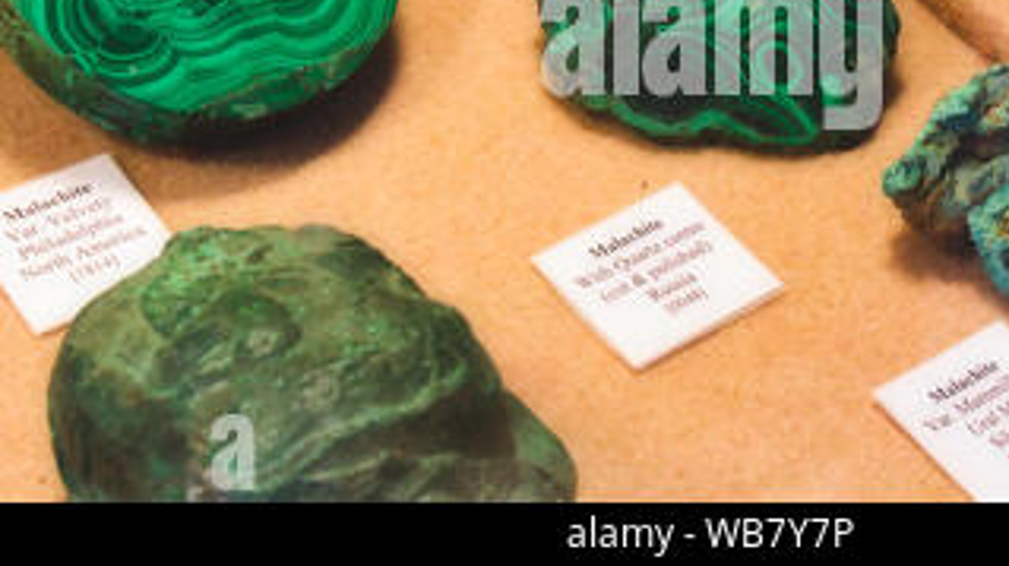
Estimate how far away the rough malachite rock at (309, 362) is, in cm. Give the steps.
Endpoints: (52, 451), (567, 451)
Real size ≈ 12.3 cm
Size in pixels = 567 - 52 = 515 px
Focal length ≈ 3050 px
Depth = focal length * real size / size in pixels = 3050 * 12.3 / 515 = 72.8 cm
